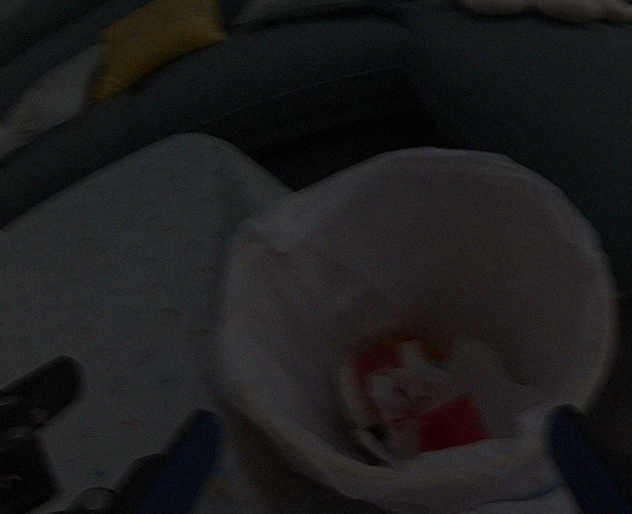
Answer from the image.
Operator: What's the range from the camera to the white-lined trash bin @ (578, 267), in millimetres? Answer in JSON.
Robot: {"answer_mm": 223}
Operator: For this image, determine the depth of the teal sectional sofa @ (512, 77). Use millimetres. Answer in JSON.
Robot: {"answer_mm": 548}
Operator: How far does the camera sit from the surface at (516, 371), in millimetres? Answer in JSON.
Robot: {"answer_mm": 325}
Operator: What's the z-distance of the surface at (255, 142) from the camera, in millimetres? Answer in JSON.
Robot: {"answer_mm": 977}
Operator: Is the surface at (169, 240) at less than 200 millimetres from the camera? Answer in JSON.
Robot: {"answer": false}
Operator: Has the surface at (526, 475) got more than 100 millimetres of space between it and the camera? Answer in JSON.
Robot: {"answer": true}
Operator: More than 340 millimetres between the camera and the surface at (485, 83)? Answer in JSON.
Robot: {"answer": true}
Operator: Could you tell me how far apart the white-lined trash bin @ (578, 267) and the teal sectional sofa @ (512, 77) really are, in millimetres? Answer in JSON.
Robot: {"answer_mm": 461}
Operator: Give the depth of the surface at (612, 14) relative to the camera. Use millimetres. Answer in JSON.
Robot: {"answer_mm": 634}
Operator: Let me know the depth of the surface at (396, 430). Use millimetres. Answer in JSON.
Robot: {"answer_mm": 320}
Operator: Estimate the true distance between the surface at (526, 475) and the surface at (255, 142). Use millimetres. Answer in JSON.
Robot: {"answer_mm": 947}
